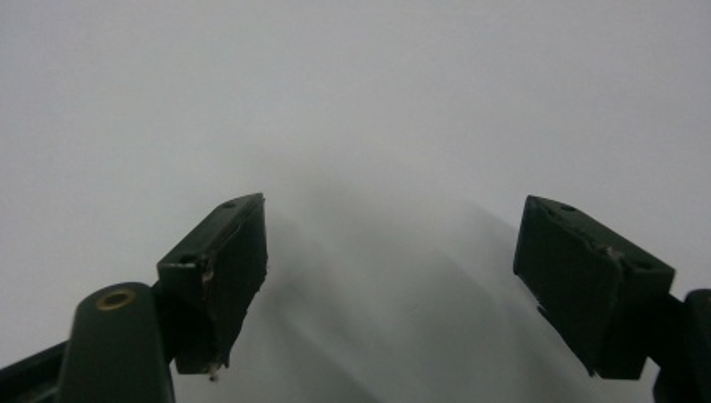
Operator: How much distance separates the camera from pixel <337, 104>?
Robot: 162 mm
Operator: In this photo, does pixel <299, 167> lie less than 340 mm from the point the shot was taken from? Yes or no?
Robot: yes
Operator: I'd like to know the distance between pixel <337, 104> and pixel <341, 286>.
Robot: 82 mm
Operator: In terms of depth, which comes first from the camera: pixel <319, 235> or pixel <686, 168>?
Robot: pixel <319, 235>
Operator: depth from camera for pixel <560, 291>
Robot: 80 mm
